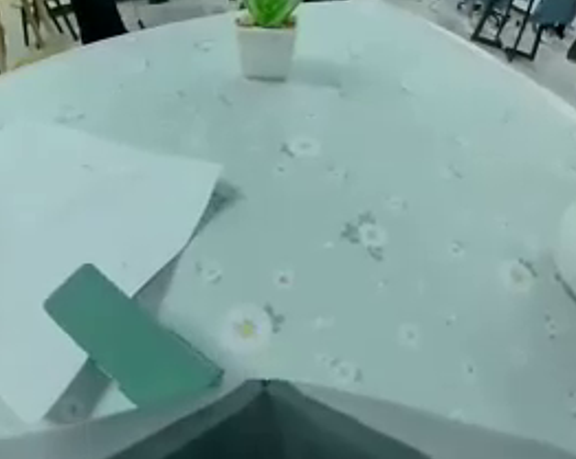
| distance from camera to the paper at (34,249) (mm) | 150 |
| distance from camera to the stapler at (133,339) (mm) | 100 |
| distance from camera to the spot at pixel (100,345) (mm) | 97 |
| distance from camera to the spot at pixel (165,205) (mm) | 175 |
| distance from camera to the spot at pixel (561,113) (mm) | 290 |
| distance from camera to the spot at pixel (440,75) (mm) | 305 |
